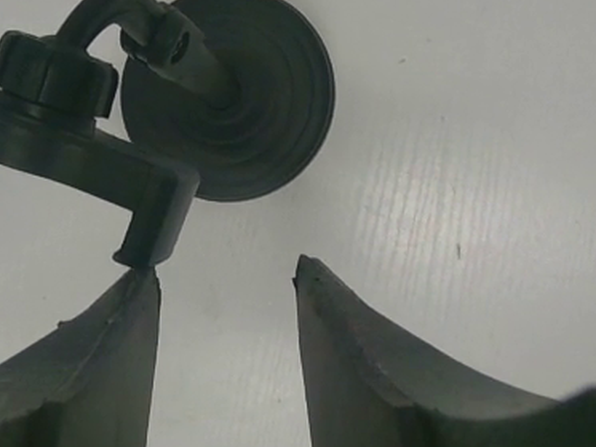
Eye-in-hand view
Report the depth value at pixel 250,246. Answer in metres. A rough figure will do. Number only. 0.33
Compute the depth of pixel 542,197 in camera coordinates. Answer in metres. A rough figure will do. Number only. 0.32
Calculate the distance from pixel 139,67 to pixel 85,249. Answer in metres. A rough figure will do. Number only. 0.10
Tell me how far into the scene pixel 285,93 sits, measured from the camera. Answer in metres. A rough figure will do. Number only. 0.31
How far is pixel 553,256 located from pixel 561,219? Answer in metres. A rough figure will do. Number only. 0.02
